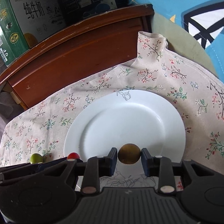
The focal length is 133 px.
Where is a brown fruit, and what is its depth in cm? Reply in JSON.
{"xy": [129, 154], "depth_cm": 13.6}
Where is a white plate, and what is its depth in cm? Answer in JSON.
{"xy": [123, 125], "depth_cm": 22.9}
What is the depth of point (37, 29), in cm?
24.3
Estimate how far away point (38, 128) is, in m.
0.284
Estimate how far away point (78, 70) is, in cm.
32.9
